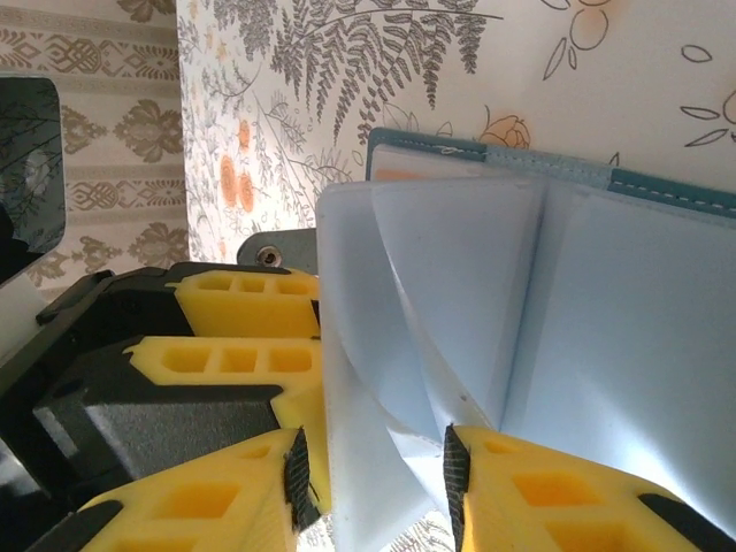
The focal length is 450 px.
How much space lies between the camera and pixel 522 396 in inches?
5.42

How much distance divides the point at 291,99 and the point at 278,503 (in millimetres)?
212

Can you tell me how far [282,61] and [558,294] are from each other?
0.633 ft

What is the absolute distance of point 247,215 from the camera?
32.3 cm

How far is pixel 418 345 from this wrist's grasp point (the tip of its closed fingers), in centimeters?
2.3

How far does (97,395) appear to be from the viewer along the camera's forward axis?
89mm

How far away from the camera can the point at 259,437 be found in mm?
83

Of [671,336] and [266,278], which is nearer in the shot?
[671,336]

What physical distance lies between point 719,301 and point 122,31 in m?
0.530

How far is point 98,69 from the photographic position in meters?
0.440

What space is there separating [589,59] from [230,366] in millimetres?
111

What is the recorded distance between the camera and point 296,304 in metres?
0.136

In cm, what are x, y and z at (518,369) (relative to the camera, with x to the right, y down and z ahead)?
(4.5, 2.9, 13.8)

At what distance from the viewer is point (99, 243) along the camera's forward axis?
513 millimetres

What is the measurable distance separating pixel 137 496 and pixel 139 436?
0.089 feet

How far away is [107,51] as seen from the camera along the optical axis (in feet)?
1.436

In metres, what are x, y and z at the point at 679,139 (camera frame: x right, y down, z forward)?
(0.064, -0.028, 0.092)

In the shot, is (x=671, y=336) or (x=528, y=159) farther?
(x=528, y=159)

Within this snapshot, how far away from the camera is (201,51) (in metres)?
0.353

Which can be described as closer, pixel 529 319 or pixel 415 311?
pixel 415 311

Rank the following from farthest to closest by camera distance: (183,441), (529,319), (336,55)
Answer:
(336,55), (529,319), (183,441)

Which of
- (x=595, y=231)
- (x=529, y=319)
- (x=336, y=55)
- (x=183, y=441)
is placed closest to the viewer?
(x=183, y=441)

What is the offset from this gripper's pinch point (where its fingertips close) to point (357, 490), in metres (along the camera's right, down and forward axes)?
(-0.004, 0.013, 0.008)

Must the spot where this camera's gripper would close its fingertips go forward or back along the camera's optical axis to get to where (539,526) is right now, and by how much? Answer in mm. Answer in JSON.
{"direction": "back", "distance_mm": 37}

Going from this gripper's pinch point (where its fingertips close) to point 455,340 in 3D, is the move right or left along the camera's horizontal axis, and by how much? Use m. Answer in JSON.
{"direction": "right", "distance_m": 0.020}

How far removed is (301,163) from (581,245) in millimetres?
161

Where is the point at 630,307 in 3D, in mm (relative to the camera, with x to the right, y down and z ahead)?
(62, 8, 106)
